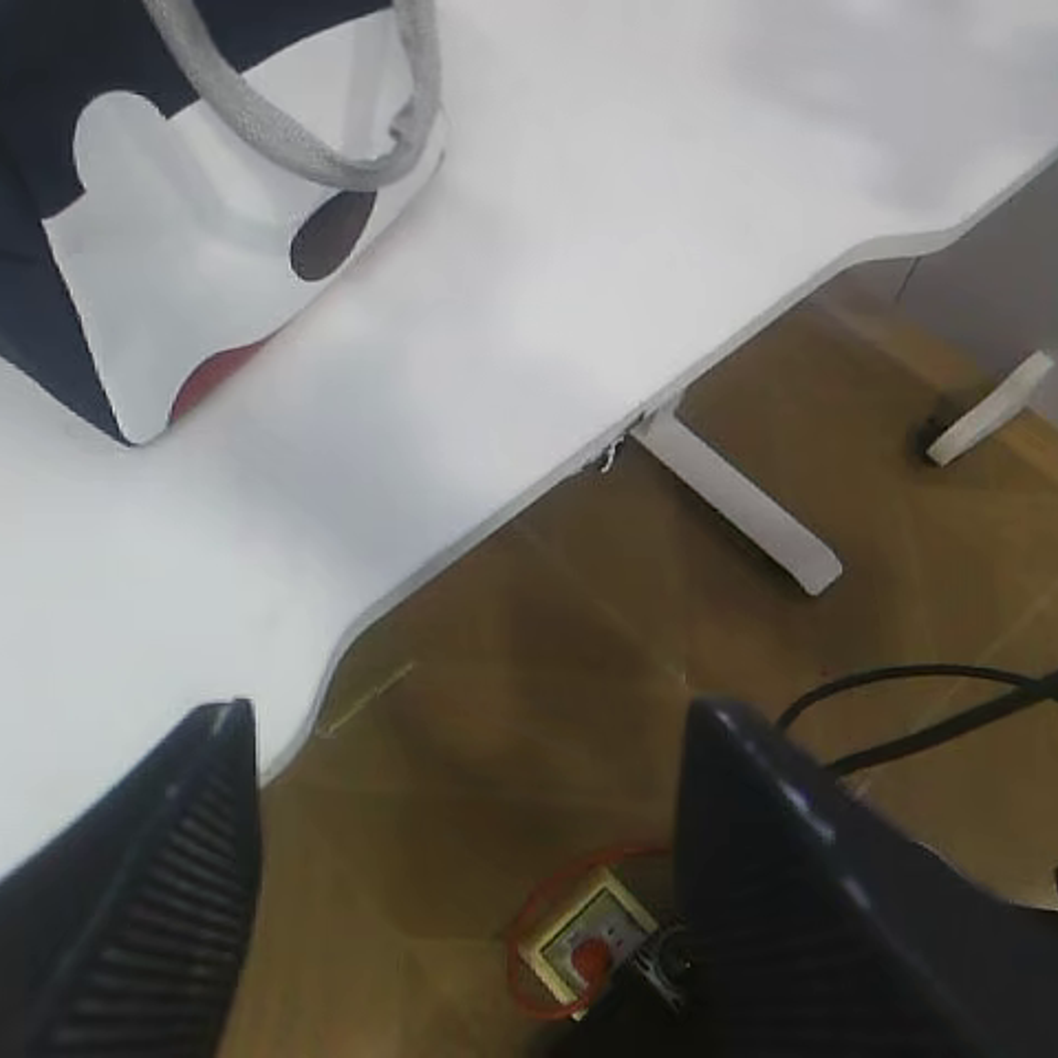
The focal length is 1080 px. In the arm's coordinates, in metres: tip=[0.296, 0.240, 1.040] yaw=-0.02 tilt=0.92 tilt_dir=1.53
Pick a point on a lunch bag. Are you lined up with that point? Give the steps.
Lunch bag: pixel (120, 199)
Spot straight below the gripper: (429, 1044)
Gap right in the picture: about -0.113 m
Gap up in the picture: about 0.248 m
Picture right, in the arm's axes = (cos(yaw), sin(yaw)) = (cos(-0.02), sin(-0.02)) = (1.000, -0.020)
Picture up, in the arm's axes = (-sin(yaw), cos(yaw)) = (0.020, 1.000)
Move = gap right * picture right + gap up * picture up = -0.113 * (1.000, -0.020) + 0.248 * (0.020, 1.000) = (-0.108, 0.250) m
Goal = tip + move = (0.296, 0.240) + (-0.108, 0.250) = (0.188, 0.490) m
Length of the move = sqrt((-0.108)^2 + 0.250^2) = 0.272 m
Lined up (within 0.02 m)? 0.272 >= 0.02, so no
